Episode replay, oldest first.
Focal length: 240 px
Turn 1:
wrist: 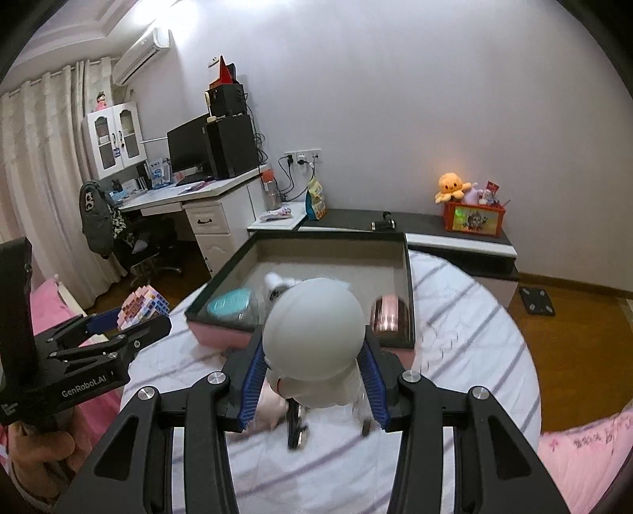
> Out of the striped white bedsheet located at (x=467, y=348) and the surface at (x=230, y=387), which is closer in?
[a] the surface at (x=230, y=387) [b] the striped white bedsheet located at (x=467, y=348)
[a]
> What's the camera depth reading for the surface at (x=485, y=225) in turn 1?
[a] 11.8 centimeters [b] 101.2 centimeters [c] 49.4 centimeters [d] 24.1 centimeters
[b]
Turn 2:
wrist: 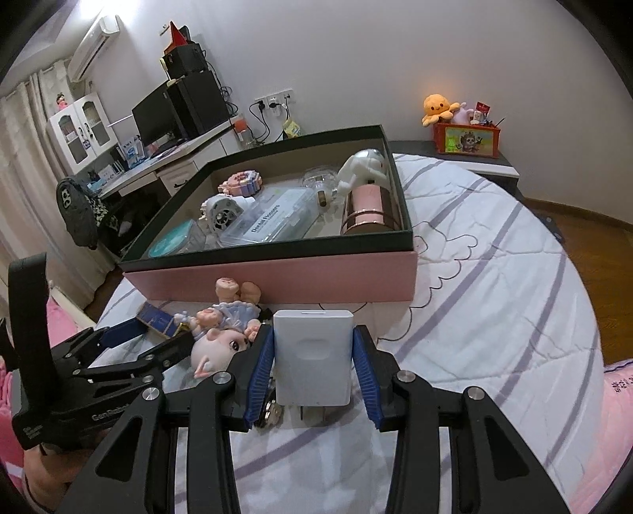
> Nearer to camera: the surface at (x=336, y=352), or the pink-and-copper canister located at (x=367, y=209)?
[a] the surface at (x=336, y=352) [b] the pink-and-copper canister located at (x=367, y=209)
[a]
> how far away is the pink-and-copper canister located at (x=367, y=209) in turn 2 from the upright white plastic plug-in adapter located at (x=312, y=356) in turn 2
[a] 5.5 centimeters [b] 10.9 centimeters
[b]
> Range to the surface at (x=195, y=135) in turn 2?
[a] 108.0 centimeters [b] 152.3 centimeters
[a]
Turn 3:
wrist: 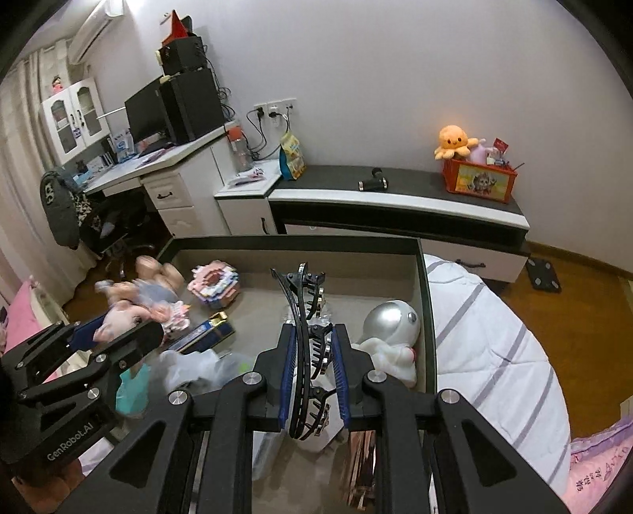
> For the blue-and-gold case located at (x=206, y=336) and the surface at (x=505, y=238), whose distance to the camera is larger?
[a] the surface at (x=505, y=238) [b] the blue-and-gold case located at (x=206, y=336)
[a]
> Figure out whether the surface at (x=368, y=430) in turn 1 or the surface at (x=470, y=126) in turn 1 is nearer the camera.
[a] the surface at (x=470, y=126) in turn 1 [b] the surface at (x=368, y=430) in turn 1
[b]
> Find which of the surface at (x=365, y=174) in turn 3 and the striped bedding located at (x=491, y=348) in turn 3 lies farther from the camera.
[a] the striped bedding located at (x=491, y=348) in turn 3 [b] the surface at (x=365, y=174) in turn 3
[b]
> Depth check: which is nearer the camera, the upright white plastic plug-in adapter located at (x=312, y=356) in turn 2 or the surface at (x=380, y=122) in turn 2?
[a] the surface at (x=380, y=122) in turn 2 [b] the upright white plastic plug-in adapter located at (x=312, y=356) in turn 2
[b]
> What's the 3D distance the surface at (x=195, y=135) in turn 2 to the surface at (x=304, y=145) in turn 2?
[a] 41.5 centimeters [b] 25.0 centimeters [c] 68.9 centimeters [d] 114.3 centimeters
[d]
